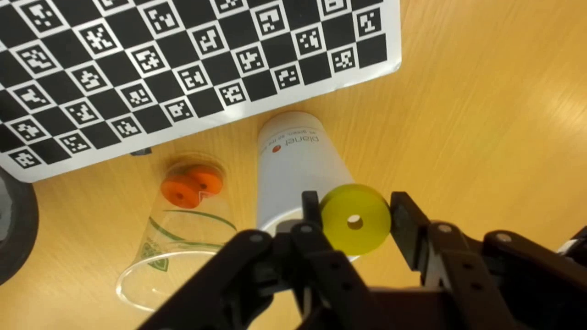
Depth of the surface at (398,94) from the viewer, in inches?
Approximately 11.1 inches.
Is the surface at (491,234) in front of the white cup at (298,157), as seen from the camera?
yep
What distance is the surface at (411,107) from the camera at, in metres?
About 0.294 metres from the camera.
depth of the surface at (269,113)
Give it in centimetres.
It's 27.2 centimetres away.
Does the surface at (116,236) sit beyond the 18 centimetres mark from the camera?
yep
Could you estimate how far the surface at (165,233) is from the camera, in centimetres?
Depth: 26.3 centimetres.
